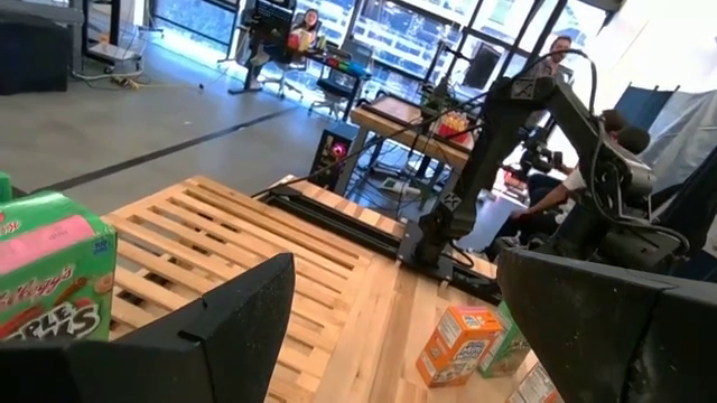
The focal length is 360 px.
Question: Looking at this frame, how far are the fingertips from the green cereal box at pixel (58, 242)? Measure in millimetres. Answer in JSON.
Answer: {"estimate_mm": 132}

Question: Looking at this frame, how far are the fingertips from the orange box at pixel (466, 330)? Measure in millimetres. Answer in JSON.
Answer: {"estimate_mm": 408}

